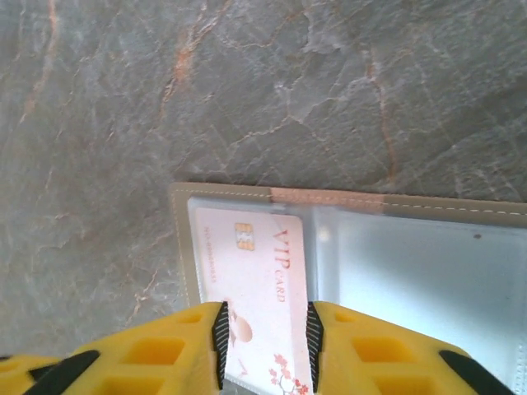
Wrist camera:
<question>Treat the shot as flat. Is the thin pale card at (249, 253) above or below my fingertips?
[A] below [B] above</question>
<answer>B</answer>
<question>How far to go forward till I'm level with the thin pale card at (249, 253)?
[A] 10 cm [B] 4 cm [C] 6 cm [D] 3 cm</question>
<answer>B</answer>
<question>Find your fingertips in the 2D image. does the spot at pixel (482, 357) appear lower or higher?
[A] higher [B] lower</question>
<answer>B</answer>
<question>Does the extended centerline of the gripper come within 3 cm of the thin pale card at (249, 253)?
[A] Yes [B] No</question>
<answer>A</answer>
